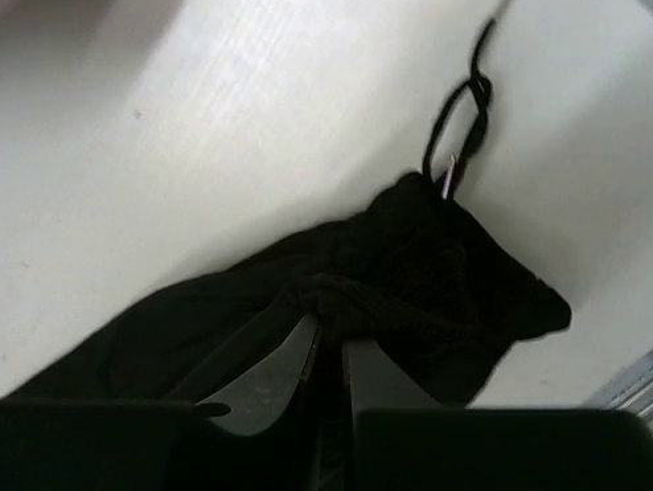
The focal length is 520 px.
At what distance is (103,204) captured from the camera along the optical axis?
0.302m

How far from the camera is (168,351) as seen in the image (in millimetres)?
294

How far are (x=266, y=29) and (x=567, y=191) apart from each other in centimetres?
16.8

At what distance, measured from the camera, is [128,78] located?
0.274 metres

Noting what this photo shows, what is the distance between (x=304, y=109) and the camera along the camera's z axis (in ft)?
0.860

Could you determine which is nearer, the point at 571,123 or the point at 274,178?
the point at 571,123

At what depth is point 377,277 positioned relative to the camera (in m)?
0.242

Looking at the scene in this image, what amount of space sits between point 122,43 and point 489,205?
204 mm

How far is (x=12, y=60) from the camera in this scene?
0.281 metres

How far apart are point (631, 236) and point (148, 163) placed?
257 mm

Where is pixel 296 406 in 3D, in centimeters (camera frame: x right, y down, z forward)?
(-0.5, 2.5, 8.0)

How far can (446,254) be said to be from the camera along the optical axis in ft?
0.782

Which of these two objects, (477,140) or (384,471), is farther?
(477,140)

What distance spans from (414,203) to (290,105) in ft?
0.261

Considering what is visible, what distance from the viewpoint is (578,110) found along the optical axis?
0.238 metres

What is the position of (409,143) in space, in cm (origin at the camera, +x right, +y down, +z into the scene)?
(4.2, -5.1, 25.8)

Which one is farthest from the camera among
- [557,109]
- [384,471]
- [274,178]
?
[274,178]

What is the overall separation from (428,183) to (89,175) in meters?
0.188

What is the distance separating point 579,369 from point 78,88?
0.315m

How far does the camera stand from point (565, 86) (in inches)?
9.28

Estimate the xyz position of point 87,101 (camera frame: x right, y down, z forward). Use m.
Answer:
(-0.126, -0.076, 0.282)

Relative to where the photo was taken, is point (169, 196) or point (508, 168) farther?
point (169, 196)

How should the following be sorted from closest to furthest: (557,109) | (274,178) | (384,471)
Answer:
(384,471) < (557,109) < (274,178)
